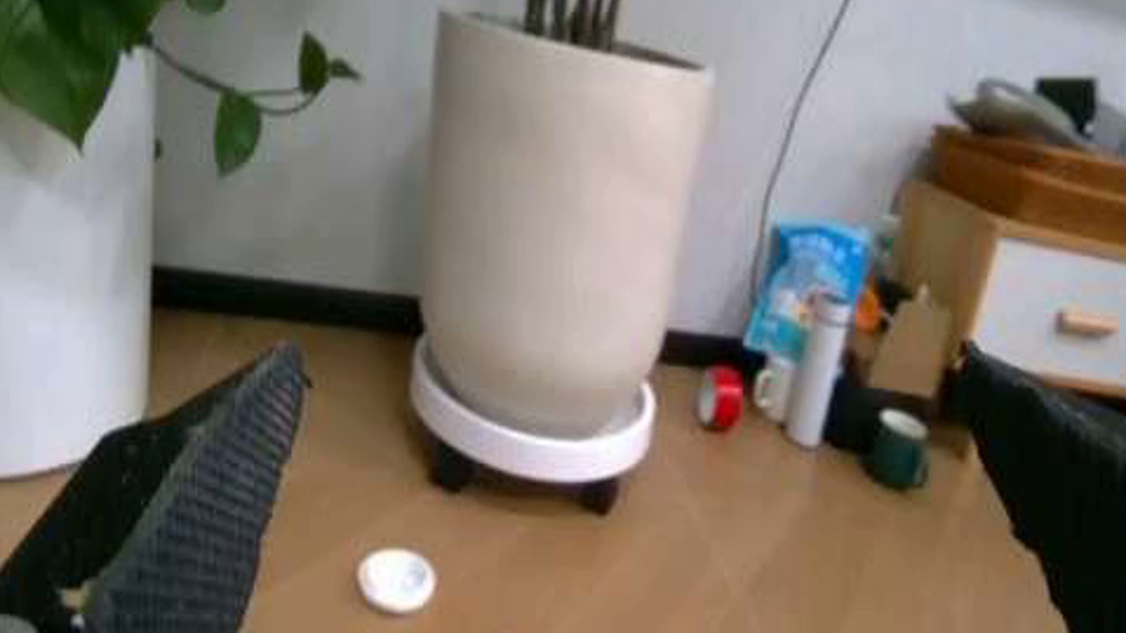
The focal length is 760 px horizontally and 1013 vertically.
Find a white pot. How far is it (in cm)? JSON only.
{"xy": [563, 144], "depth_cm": 94.8}
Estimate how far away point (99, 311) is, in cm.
97.7
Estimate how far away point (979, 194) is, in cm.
147.9
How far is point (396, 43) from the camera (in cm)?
138.1
